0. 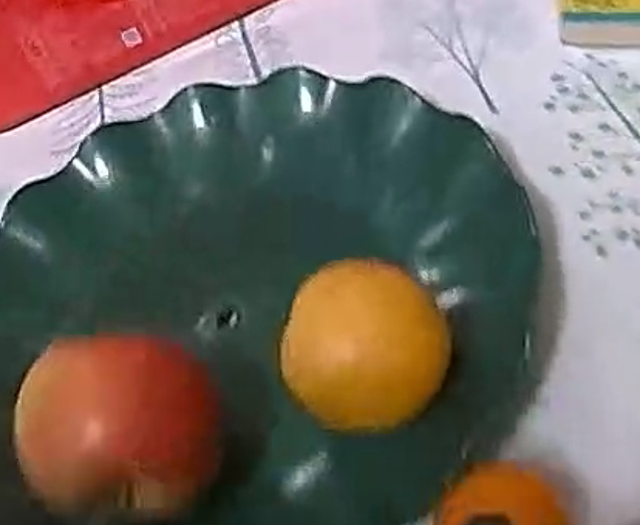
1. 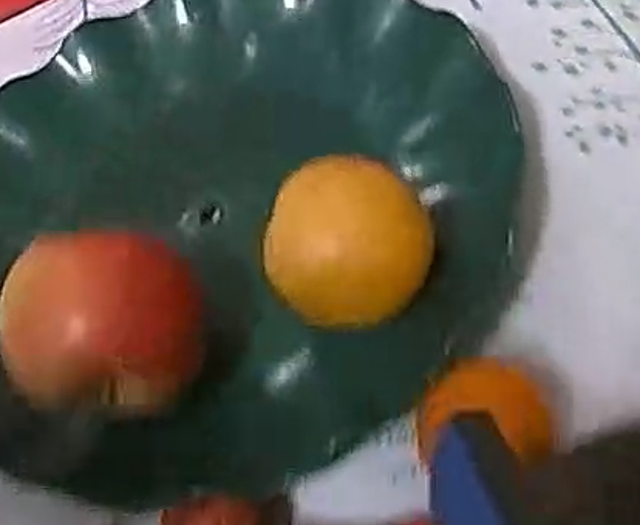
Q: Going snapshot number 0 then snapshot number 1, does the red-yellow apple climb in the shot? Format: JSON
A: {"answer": "yes"}
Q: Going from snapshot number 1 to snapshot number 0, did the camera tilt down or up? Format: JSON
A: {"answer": "up"}
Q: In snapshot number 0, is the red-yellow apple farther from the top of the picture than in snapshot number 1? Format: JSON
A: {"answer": "yes"}
